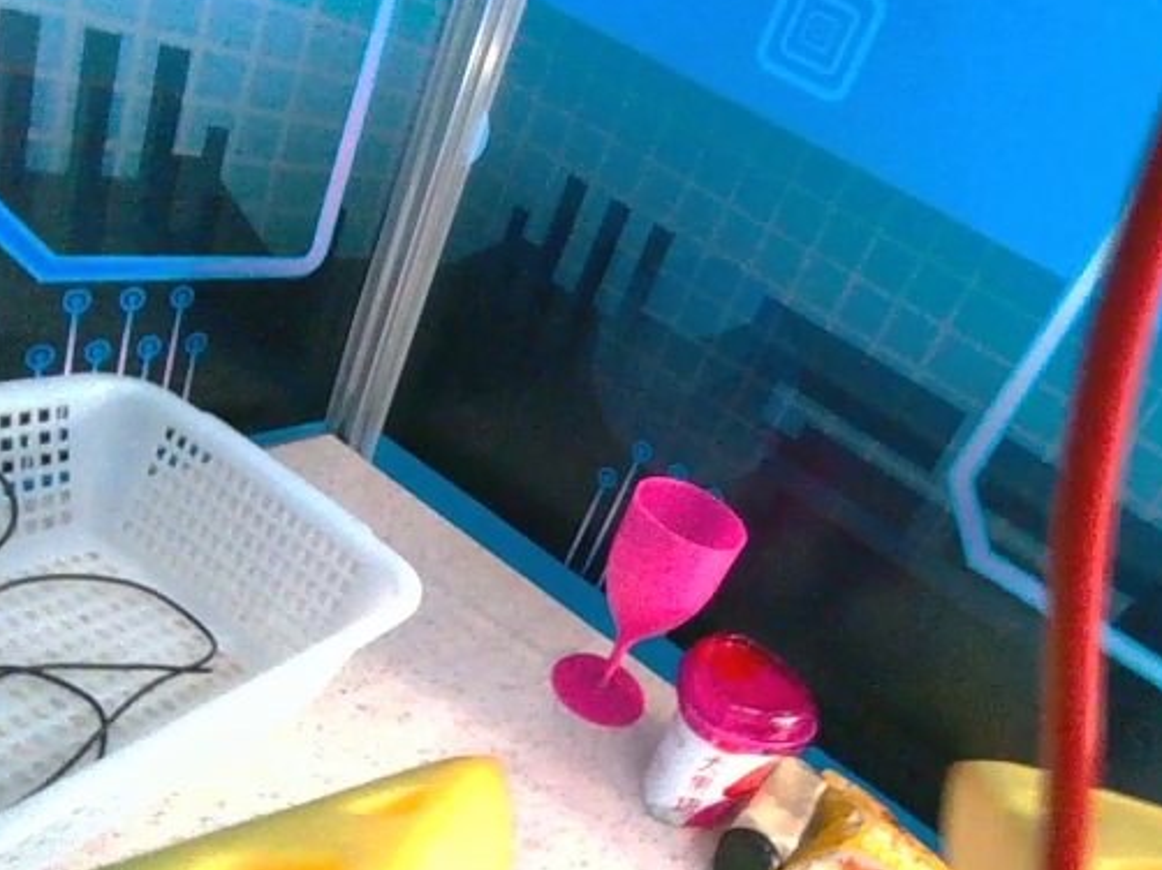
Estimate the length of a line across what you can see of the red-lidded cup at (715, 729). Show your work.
Physical span ≈ 12.7 cm
Opposite edges: (645, 800), (782, 662)
Apparent span = √((782 - 645)² + (800 - 662)²) = 194 px
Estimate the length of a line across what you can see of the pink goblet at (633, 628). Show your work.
Physical span ≈ 18.3 cm
Opposite edges: (589, 718), (703, 490)
Apparent span = √((703 - 589)² + (718 - 490)²) = 255 px
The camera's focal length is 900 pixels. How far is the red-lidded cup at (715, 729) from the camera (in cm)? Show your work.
Distance from the camera = focal length × physical span / apparent span = 900 × 12.7 / 194 = 58.9 cm
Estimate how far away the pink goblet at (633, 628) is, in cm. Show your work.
Distance from the camera = focal length × physical span / apparent span = 900 × 18.3 / 255 = 64.6 cm
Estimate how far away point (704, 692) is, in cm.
54.8
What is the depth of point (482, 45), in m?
0.701
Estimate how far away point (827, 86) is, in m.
0.625
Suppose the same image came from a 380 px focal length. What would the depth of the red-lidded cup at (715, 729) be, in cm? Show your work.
Distance from the camera = focal length × physical span / apparent span = 380 × 12.7 / 194 = 24.9 cm
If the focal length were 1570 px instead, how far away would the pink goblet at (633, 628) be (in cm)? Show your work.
Distance from the camera = focal length × physical span / apparent span = 1570 × 18.3 / 255 = 112.7 cm
